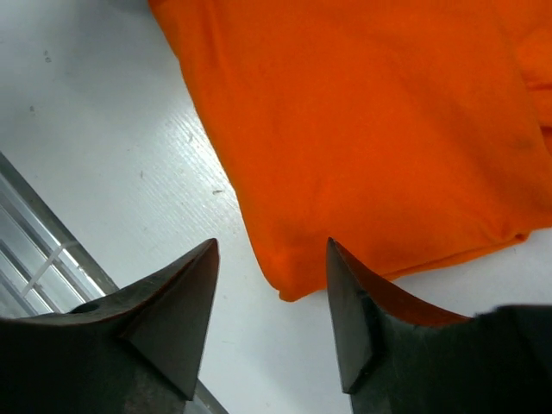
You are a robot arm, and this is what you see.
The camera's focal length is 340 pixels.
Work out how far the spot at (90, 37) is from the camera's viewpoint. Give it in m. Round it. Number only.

0.24

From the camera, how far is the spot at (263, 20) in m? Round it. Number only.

0.20

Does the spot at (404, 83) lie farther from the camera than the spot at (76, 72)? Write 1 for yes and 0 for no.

0

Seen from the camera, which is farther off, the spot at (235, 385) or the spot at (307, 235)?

spot at (235, 385)

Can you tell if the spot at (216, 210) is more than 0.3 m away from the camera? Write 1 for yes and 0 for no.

0

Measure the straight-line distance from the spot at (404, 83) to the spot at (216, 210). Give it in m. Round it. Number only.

0.14

